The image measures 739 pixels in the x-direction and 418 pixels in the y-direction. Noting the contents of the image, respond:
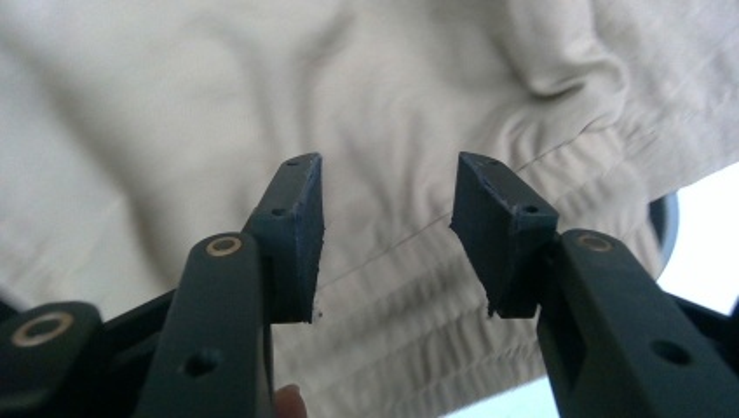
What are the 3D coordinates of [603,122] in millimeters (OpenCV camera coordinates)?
(123, -46, 198)

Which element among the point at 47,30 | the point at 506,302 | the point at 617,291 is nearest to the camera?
the point at 617,291

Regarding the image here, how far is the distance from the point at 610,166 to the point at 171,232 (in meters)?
0.240

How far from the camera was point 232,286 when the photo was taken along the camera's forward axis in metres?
0.066

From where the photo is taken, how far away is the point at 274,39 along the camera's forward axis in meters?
0.194

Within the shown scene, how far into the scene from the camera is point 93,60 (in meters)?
0.190

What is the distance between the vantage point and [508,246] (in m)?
0.081

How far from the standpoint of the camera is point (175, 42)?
0.634ft

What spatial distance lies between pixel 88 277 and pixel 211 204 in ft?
0.264

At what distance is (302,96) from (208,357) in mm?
170

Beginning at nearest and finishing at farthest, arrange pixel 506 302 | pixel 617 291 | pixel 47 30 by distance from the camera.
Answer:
pixel 617 291 < pixel 506 302 < pixel 47 30

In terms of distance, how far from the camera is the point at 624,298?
5.9 cm

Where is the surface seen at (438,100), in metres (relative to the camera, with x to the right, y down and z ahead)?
(0.037, -0.058, 0.201)

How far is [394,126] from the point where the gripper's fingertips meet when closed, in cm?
10.2

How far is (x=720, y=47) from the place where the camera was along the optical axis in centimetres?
19.7

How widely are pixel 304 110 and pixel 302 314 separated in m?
0.139

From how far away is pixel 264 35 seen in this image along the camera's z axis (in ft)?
0.636

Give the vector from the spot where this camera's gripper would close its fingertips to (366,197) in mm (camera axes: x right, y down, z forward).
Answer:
(-6, -2, 101)

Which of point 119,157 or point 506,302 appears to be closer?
point 506,302

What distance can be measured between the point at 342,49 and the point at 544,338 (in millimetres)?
170

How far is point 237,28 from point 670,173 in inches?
9.63

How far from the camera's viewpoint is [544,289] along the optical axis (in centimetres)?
7.8

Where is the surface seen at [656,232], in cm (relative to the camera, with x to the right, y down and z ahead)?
(16.3, 1.3, 21.4)

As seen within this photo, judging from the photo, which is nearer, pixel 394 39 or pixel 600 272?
pixel 600 272

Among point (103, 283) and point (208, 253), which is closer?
point (208, 253)

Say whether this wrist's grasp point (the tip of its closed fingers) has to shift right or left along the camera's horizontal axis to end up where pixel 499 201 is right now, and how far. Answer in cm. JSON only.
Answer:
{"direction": "right", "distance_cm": 2.5}

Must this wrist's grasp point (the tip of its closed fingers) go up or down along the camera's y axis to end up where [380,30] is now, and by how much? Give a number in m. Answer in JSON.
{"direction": "up", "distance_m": 0.089}
